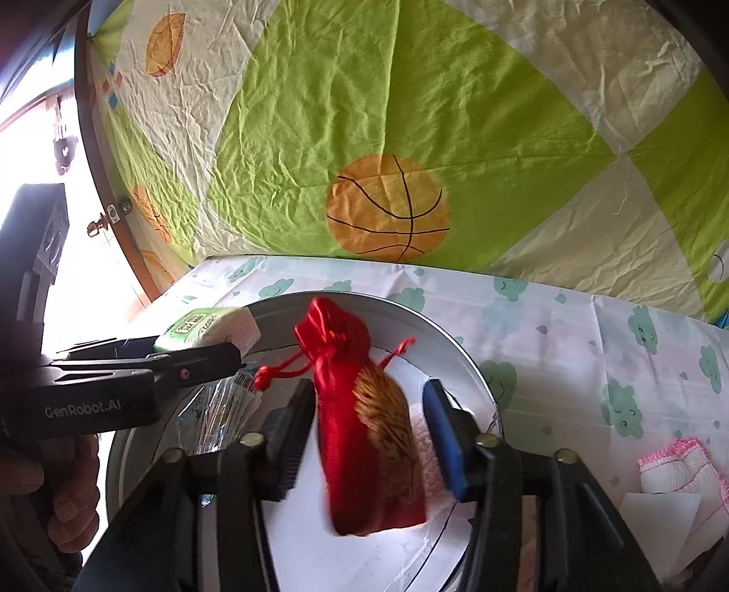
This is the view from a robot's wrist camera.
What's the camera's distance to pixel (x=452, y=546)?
approx. 113 millimetres
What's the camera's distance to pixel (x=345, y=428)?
approx. 94 millimetres
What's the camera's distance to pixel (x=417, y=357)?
approx. 216 millimetres
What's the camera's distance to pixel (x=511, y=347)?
approx. 229 millimetres
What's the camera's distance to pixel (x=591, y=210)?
approx. 201 millimetres
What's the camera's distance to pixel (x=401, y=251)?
approx. 337 millimetres
